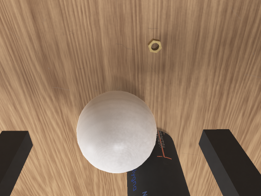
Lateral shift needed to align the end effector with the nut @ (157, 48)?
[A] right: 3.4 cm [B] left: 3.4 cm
A
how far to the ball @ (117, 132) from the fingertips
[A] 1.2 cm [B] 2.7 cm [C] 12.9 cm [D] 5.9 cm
B
